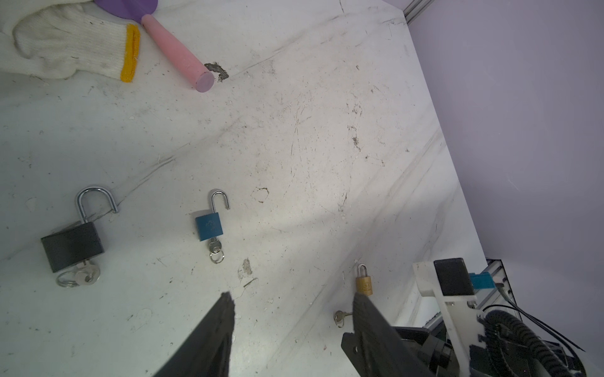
Operator: in the frame, does the brass padlock near (363, 283) sit left or right of the white knit glove near (71, 42)?
a: right
b: left
Robot: a
Operator: State whether the blue padlock near (209, 225) lies to the right or left of the black padlock near (72, 244) as seen in the image.
a: right
b: left
Robot: a
Operator: If someone dragged the white knit glove near (71, 42) to the brass padlock near (363, 283), would that drag bring the object closer to the camera or farther from it?
a: closer
b: farther
Robot: b
Operator: relative to the camera, is the brass padlock near (363, 283) farther or closer than the black padlock near (72, 244)?
a: closer
b: farther
Robot: b
